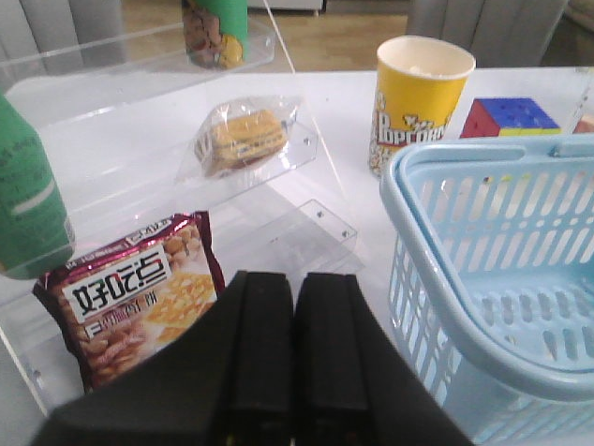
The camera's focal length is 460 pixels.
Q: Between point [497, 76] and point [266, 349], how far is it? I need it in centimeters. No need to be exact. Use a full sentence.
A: The distance from point [266, 349] to point [497, 76] is 99 cm.
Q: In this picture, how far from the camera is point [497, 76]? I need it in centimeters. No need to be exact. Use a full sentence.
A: In camera coordinates, point [497, 76] has a depth of 93 cm.
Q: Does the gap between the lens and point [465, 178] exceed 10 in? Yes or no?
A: yes
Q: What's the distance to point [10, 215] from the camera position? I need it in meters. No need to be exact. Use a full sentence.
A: The distance between the lens and point [10, 215] is 0.33 m.
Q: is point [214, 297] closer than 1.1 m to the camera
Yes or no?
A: yes
